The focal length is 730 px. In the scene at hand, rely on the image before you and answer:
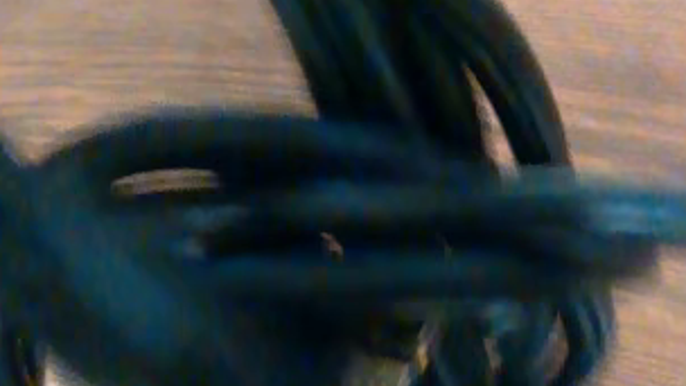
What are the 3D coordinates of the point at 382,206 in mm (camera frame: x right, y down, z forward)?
(5, 2, 100)

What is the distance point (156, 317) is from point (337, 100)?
0.132 feet

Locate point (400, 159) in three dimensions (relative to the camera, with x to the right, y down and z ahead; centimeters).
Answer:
(0.8, -0.5, 10.3)

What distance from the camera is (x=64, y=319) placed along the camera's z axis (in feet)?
0.266

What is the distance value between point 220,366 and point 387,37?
0.049 m

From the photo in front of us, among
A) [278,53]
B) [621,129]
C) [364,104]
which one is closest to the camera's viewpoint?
[364,104]

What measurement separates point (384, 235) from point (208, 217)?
2.4cm

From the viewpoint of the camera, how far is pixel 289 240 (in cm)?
9.8

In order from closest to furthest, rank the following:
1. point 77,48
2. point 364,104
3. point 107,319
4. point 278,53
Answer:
point 107,319
point 364,104
point 278,53
point 77,48

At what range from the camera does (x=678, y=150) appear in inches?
7.74

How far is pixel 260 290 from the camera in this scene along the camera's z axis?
95 mm

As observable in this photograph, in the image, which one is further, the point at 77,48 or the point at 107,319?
the point at 77,48

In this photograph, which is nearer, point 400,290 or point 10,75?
point 400,290

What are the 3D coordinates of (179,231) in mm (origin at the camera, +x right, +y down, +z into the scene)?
(-21, 5, 93)

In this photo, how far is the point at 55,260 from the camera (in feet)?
0.264

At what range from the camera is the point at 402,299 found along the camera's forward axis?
10.0 centimetres

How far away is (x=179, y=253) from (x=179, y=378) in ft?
0.050

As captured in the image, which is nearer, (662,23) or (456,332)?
(456,332)

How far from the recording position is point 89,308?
82 millimetres

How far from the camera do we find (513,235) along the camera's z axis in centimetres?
10.4

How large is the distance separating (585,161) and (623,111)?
0.058 feet

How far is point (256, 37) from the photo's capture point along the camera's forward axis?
0.259 metres
